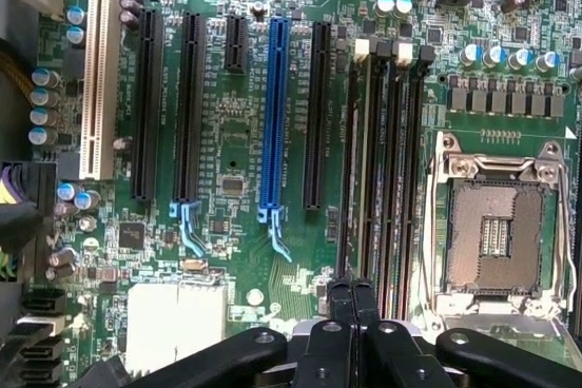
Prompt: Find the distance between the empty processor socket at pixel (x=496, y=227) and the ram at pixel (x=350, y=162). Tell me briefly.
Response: Roughly 8.3 centimetres.

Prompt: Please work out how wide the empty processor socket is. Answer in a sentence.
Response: I'd estimate 4.9 centimetres.

